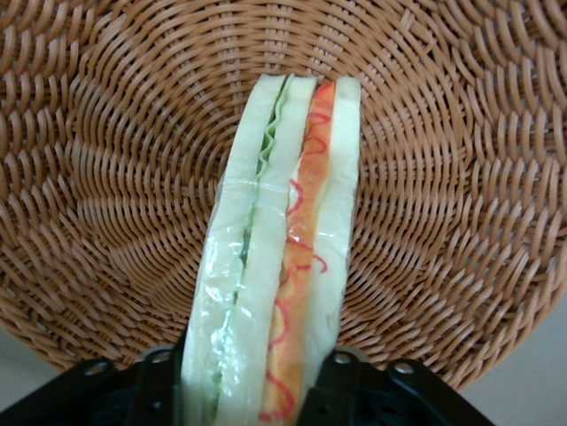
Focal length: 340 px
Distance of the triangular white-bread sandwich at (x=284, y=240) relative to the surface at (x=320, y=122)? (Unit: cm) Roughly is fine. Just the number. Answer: 5
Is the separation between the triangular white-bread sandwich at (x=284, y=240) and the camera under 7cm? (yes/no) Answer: No.
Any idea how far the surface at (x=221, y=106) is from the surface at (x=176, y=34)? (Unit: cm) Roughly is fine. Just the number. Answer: 4
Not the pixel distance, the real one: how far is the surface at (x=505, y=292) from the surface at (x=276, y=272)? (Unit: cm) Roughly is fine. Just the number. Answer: 13
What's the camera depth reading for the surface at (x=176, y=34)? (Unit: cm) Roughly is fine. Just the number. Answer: 16
